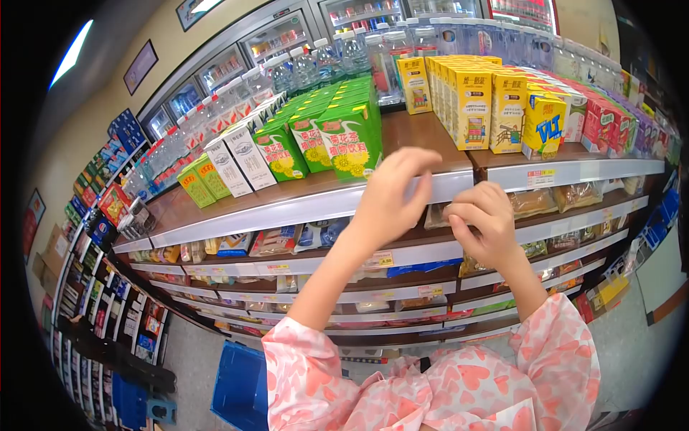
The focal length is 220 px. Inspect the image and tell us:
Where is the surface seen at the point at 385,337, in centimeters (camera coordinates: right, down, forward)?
(14.1, 68.4, 117.7)

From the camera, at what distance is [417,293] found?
23.45 inches

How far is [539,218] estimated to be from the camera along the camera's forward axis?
1.206 feet

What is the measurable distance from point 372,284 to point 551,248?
57.1 centimetres

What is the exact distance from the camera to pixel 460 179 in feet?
0.933

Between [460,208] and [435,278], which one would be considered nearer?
[460,208]

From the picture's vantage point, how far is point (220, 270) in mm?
561

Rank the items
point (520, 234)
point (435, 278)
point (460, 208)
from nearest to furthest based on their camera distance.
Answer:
point (460, 208) < point (520, 234) < point (435, 278)

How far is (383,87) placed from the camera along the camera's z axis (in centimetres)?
48.4

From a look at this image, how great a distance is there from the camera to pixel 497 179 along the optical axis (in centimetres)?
27.9

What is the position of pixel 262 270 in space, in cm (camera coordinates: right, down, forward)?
(-25.4, 12.1, 51.3)

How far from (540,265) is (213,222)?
90.5 centimetres

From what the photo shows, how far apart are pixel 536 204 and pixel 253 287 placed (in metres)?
0.889

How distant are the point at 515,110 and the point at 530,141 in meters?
0.052

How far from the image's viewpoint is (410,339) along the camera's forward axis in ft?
3.941

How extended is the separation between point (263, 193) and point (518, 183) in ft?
1.504

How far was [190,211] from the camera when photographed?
28.29 inches

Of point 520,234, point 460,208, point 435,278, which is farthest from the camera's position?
point 435,278

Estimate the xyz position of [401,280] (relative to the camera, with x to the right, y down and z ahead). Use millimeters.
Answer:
(111, 161, 591)

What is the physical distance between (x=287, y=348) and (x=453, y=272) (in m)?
0.468

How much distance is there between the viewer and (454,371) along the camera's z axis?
0.790 ft

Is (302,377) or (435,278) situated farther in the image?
(435,278)
